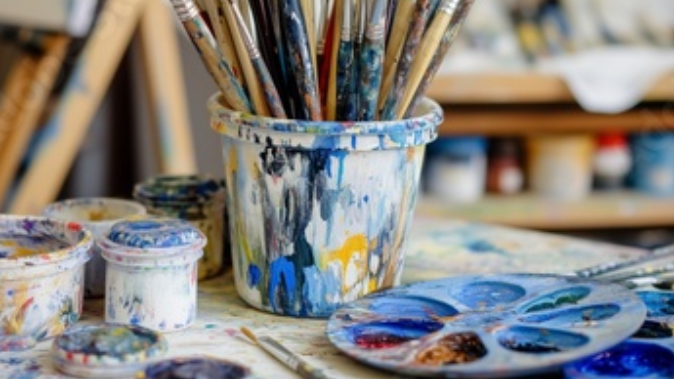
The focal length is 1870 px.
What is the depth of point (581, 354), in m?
0.967
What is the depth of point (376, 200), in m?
1.073
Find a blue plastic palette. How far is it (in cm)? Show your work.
Pixel: (485, 325)
Edges: (329, 336), (645, 309)
Apparent size = sqrt((645 - 329)^2 + (336 - 309)^2) = 317 px
Physical size ≈ 17.4 cm
Depth = focal length * physical size / apparent size = 1870 * 17.4 / 317 = 102.6 cm
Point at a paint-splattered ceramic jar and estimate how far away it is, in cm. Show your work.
Pixel: (319, 206)
Edges: (237, 282), (432, 102)
Apparent size = sqrt((432 - 237)^2 + (282 - 102)^2) = 265 px
Physical size ≈ 15.2 cm
Depth = focal length * physical size / apparent size = 1870 * 15.2 / 265 = 107.3 cm
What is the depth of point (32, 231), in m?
1.096
